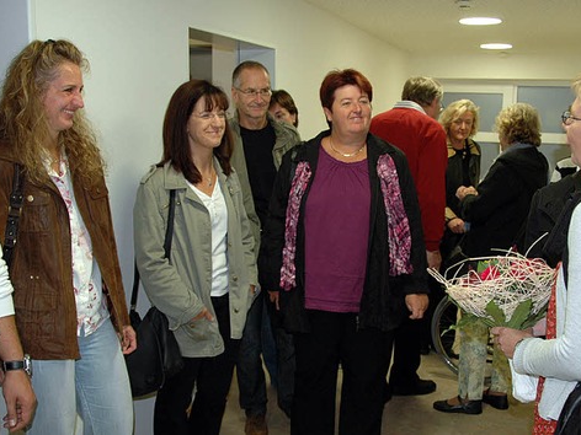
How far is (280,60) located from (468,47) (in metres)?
4.04

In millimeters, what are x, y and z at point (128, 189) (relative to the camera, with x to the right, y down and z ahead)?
(-629, -108, 2586)

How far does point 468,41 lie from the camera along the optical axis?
21.9 ft

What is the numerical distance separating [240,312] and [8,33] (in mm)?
1232

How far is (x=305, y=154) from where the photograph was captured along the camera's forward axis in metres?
2.55

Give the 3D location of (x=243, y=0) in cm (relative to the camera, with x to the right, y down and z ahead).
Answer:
(-24, -111, 340)

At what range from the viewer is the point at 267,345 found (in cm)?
337

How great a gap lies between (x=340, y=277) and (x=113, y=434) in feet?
3.17

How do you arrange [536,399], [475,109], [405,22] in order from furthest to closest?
1. [405,22]
2. [475,109]
3. [536,399]

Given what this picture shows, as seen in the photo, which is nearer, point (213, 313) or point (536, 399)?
point (536, 399)

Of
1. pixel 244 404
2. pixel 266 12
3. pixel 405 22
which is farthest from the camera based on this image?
pixel 405 22

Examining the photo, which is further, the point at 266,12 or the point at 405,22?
the point at 405,22

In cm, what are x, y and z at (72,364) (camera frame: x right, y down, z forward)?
(-62, 42, 188)

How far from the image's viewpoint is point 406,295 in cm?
256

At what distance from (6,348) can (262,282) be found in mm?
1188

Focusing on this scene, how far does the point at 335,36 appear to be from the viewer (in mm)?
5039

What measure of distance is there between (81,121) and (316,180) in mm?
888

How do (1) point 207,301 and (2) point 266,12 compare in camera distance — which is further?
(2) point 266,12

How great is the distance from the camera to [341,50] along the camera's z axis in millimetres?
5223

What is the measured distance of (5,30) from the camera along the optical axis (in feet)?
6.78

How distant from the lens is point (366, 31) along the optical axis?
5930 millimetres

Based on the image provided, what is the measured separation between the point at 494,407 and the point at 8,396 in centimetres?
269

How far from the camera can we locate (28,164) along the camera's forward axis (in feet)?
5.79
